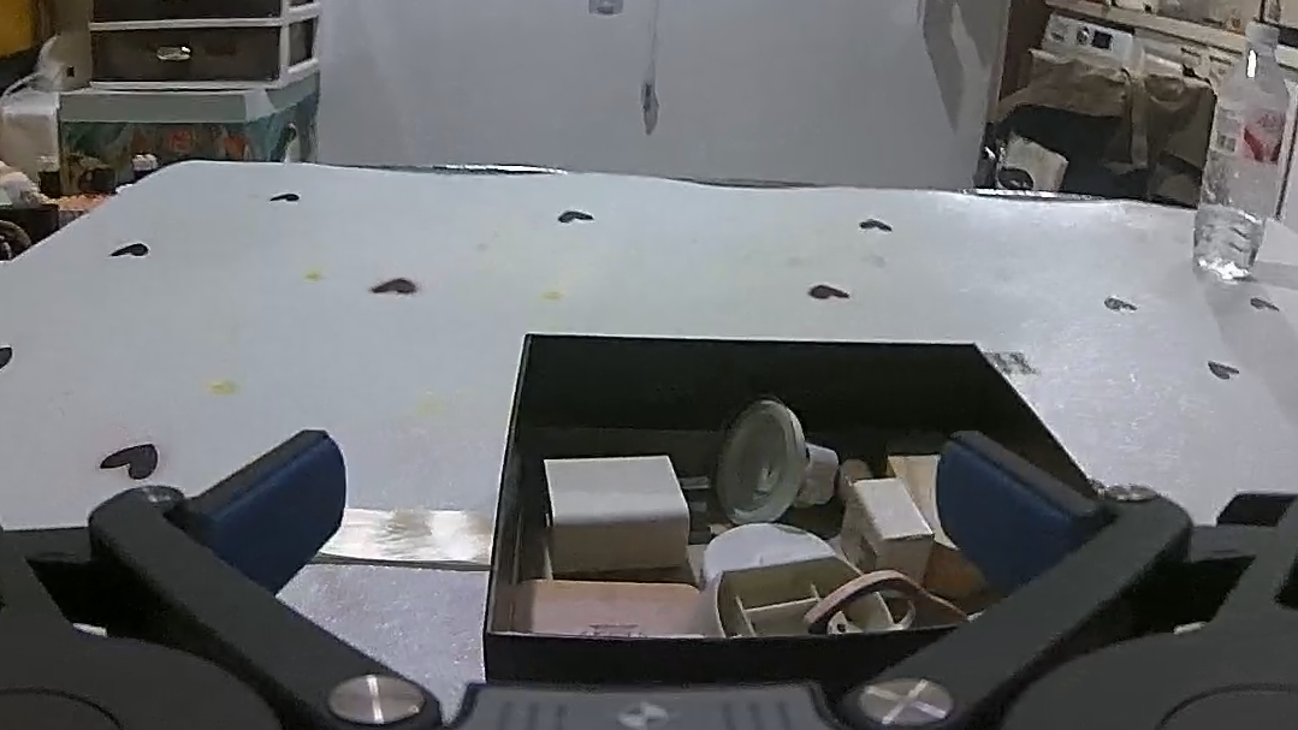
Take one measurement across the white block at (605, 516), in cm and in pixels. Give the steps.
Real size ≈ 4.9 cm
Endpoints: (553, 518), (688, 513)
Size in pixels = sqrt((688 - 553)^2 + (518 - 513)^2) = 135 px
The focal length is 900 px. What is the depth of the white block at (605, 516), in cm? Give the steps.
Distance from the camera = focal length * real size / size in pixels = 900 * 4.9 / 135 = 32.7 cm
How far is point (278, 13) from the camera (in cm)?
118.4
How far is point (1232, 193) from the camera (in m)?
0.668
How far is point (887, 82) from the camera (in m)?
1.440
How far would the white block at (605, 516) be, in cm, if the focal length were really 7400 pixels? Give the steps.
Distance from the camera = focal length * real size / size in pixels = 7400 * 4.9 / 135 = 268.6 cm
